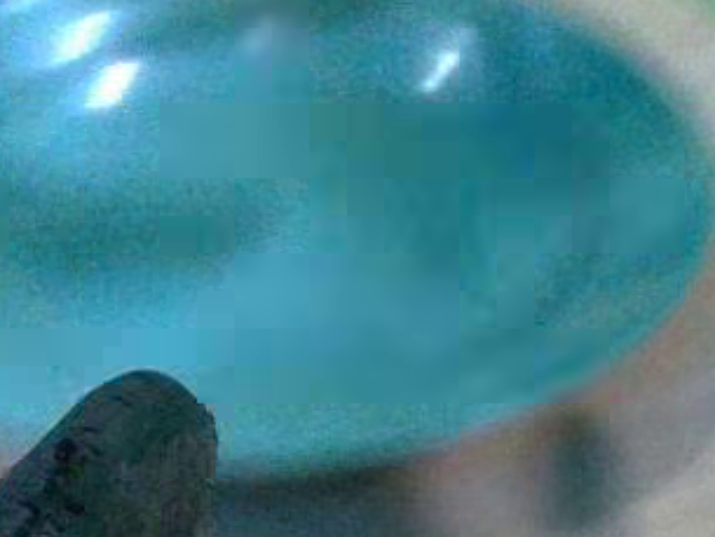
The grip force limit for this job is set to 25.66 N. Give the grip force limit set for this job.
25.66 N

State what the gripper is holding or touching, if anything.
One dark finger overlaps the edge of a shiny object, but it isn't clear whether it is touching it.

Based on this photo, what's the distance between the spot at (598, 116) and the spot at pixel (228, 202) in millimetres? Answer in a sentence.
The Euclidean distance from the spot at (598, 116) to the spot at pixel (228, 202) measures 104 millimeters.

Find the depth of the spot at pixel (228, 202). Give it in millimetres. Answer in a sentence.
The range from the camera to the spot at pixel (228, 202) is 264 millimeters.

The spot at (191, 413) and the spot at (240, 45): which one is nearer to the camera? Answer in a sentence.
Between the spot at (191, 413) and the spot at (240, 45), the one closer to the camera is the spot at (191, 413).

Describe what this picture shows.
A blurry close-up of a glossy blue-green rounded object with bright reflections, with a dark gripper finger at the lower left and a pale, blurred background.

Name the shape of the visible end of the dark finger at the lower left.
Rounded tip

what depth is the spot at (205, 242) at
Give it in millimetres. Answer in a sentence.
From the lens, the spot at (205, 242) is about 251 millimeters away.

